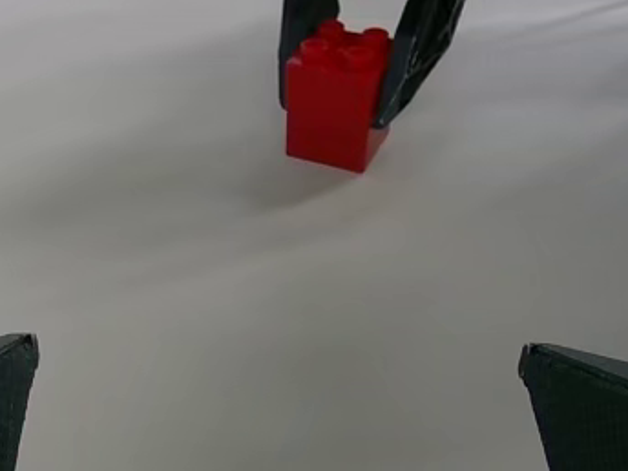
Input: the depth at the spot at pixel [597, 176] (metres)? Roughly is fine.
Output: 0.29 metres
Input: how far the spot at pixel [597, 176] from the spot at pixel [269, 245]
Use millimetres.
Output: 132 millimetres
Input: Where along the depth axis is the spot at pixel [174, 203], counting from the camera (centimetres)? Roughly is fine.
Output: 28 centimetres
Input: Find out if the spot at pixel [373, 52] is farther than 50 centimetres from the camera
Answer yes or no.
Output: No
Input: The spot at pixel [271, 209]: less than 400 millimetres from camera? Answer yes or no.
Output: Yes
